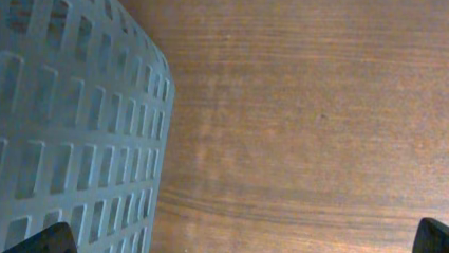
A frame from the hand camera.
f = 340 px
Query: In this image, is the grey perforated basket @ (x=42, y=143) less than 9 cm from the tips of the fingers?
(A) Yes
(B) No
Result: B
